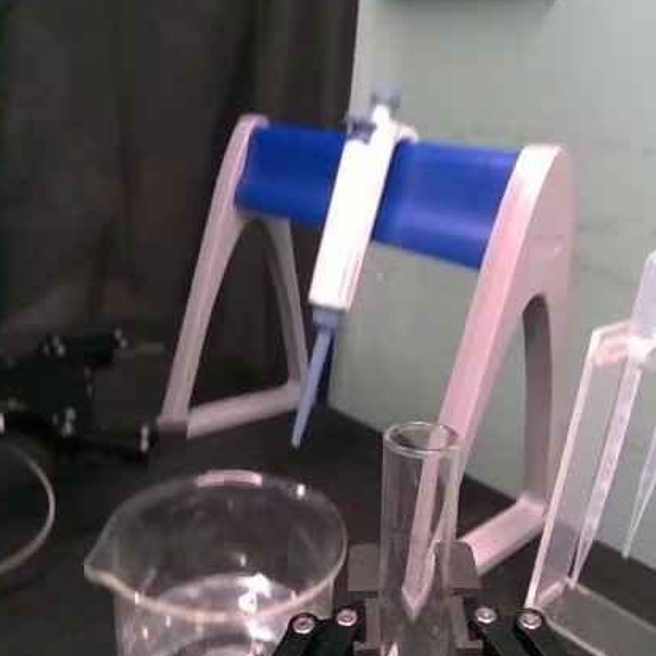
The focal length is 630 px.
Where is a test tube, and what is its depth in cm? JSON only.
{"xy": [421, 453], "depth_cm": 13.4}
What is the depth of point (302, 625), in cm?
13.8
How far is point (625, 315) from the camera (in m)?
0.721
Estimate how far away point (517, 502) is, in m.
0.524
